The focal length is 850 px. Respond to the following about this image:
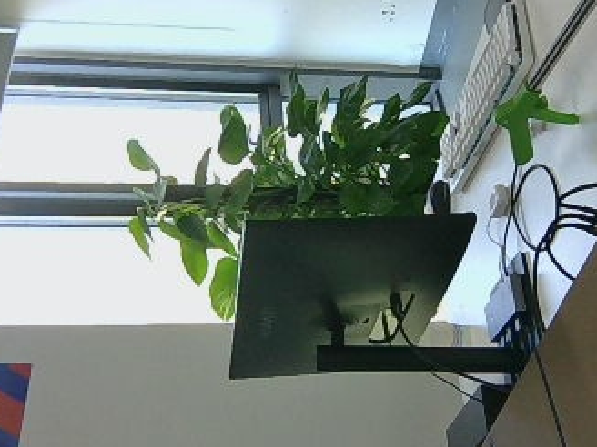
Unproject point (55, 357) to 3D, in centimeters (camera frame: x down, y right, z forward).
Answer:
(44.3, -80.4, 288.5)

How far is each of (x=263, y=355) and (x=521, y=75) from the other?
610mm

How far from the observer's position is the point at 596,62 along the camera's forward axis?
3.518 ft

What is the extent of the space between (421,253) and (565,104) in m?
0.293

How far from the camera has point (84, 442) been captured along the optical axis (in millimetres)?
2715

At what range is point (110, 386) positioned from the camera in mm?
2841

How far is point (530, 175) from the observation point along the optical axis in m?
1.286

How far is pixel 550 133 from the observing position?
48.09 inches

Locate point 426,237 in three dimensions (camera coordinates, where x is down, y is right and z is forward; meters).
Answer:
(0.019, 0.176, 1.153)

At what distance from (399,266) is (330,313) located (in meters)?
0.149

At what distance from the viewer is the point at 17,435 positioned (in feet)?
8.991

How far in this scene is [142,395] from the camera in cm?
282.7

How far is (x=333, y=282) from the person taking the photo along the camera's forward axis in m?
1.214

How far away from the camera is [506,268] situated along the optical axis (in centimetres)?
135.2

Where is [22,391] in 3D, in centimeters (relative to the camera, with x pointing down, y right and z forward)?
(54.6, -89.3, 283.4)

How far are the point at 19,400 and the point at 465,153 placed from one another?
1.885m

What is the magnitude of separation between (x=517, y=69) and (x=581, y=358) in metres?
0.522

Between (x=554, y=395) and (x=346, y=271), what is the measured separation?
0.330 metres
